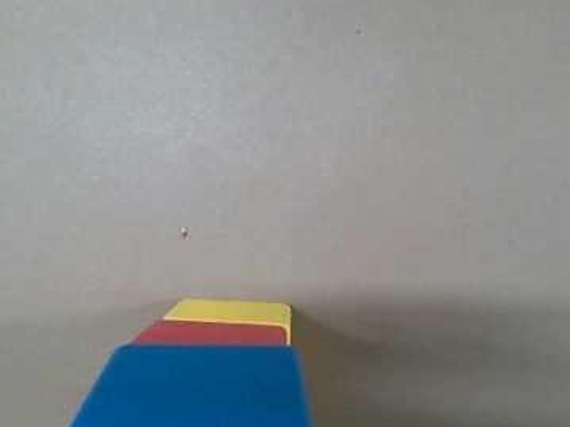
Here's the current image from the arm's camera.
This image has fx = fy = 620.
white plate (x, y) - White plate not found.
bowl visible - NO.
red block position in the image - (211, 334)
